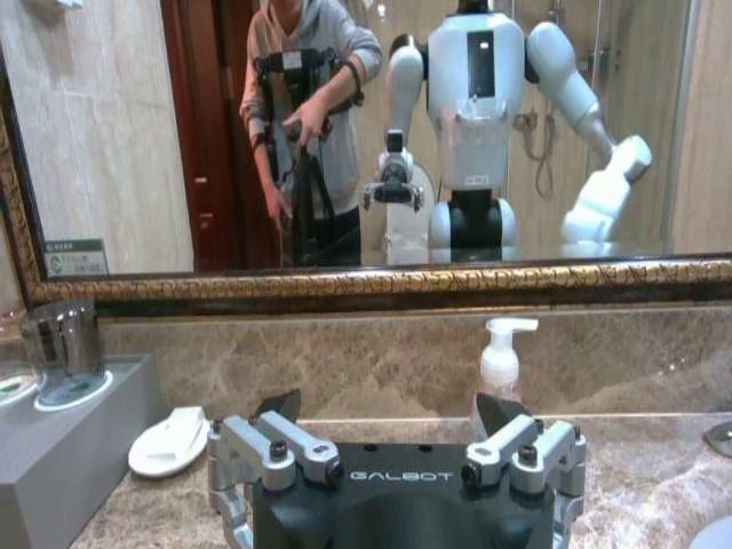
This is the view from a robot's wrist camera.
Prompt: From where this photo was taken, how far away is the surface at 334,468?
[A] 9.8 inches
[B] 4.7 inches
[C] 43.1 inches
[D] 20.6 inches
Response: [B] 4.7 inches

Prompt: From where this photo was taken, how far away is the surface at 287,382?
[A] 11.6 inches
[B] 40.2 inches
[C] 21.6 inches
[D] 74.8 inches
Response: [C] 21.6 inches

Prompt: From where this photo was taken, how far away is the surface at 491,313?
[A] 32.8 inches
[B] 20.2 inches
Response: [B] 20.2 inches

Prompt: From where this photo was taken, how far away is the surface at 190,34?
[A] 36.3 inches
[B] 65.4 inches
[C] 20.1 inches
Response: [B] 65.4 inches

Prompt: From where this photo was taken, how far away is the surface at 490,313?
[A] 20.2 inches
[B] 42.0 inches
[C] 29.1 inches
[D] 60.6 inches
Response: [A] 20.2 inches

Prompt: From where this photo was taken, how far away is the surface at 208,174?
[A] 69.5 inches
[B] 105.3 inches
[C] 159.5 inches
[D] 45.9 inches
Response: [A] 69.5 inches

